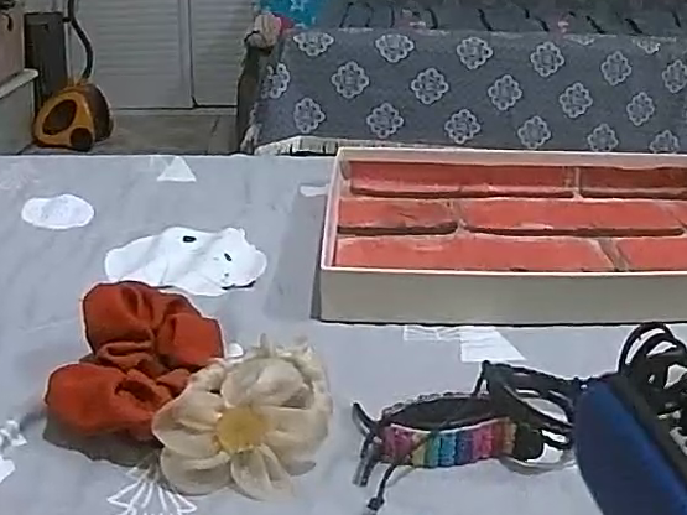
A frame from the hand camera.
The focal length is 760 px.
Shifting my gaze from the orange scrunchie at [149, 341] to the cream flower scrunchie at [253, 419] in this shot, do my eyes move right or left?
right

If someone pokes the right side of the orange scrunchie at [149, 341] from the camera's perspective, does it slide farther or closer with respect to the cream flower scrunchie at [253, 419]?
farther

